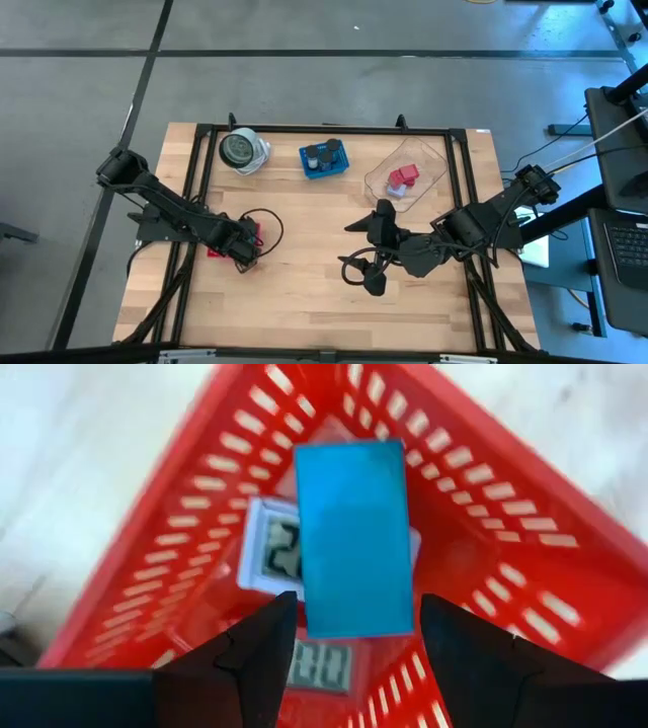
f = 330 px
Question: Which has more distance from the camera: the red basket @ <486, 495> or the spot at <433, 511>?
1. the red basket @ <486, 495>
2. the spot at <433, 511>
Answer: 2. the spot at <433, 511>

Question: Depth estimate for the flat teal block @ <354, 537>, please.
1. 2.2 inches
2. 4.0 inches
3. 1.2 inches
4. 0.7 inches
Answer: 2. 4.0 inches

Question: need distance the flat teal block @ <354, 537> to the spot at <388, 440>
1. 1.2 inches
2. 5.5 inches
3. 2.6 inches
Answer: 1. 1.2 inches

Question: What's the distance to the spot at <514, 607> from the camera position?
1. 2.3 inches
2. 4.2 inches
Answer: 2. 4.2 inches

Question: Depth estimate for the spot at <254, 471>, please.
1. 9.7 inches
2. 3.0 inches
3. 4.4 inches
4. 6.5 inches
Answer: 3. 4.4 inches

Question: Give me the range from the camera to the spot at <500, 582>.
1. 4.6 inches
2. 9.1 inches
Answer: 1. 4.6 inches

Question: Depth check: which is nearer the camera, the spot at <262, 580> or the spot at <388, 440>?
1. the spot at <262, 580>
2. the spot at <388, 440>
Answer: 2. the spot at <388, 440>

